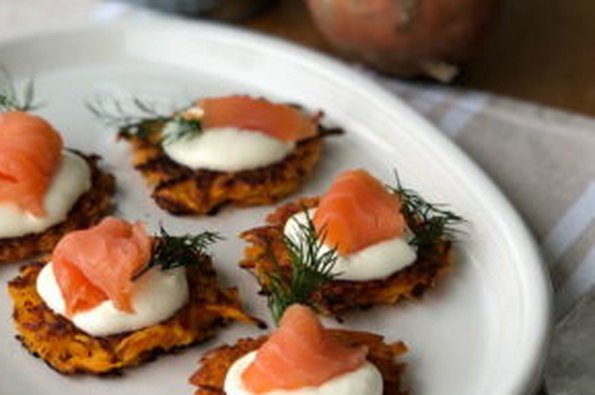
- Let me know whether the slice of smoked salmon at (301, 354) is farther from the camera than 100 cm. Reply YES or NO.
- NO
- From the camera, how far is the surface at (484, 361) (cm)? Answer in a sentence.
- The depth is 55.0 cm.
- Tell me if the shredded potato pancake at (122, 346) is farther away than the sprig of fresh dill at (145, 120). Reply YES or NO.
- NO
